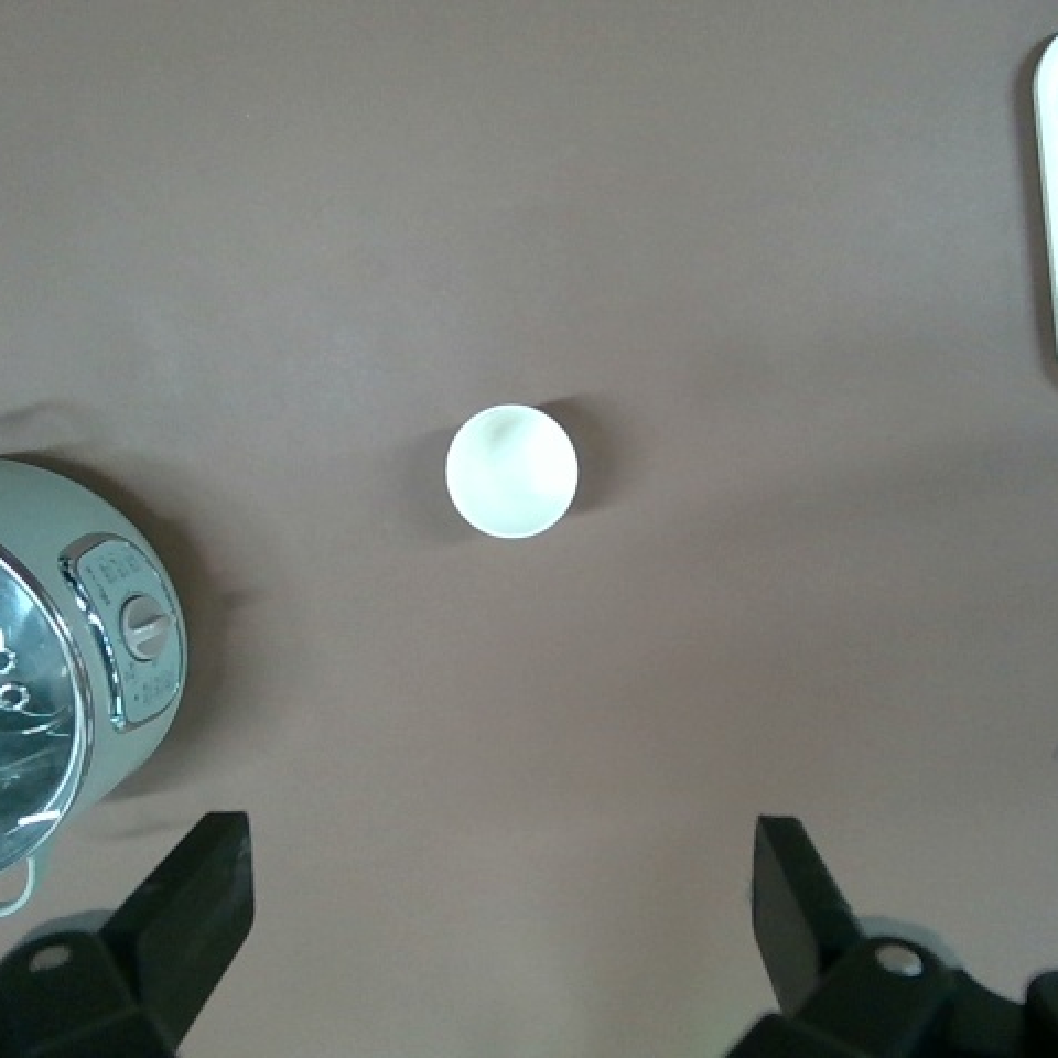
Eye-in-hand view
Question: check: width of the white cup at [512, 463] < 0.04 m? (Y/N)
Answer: N.

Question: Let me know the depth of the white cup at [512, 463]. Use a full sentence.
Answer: Seen from the camera, the white cup at [512, 463] lies at a depth of 54.0 cm.

